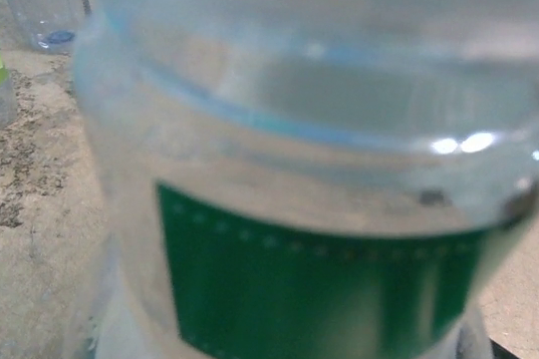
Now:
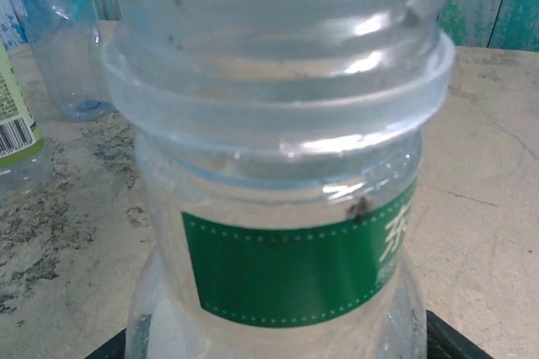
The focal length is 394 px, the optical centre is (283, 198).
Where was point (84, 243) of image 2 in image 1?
[53, 189]
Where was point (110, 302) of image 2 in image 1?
[81, 256]
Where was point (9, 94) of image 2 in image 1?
out of view
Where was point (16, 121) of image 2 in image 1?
out of view
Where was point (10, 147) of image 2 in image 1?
out of view
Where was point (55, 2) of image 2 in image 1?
out of view
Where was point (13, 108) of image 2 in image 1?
out of view
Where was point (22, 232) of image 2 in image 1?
out of view
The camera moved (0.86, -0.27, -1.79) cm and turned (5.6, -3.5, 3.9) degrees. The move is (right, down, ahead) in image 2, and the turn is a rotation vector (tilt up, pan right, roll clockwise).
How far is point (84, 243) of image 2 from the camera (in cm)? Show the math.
Match in image 1: (53, 189)
Lens distortion: small
With the camera's turn undone = (53, 189) rotated by (-5.6, 3.5, -3.9) degrees = (84, 242)
Parallax in y = 242 − 243 = -1 px, too small to triangulate
Estimated depth ≈ 23.0 cm
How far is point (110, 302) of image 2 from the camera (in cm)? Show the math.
Match in image 1: (81, 256)
Lens distortion: small
With the camera's turn undone = (81, 256) rotated by (-5.6, 3.5, -3.9) degrees = (112, 307)
Parallax in y = 307 − 302 = 5 px, too small to triangulate
Estimated depth ≈ 19.6 cm
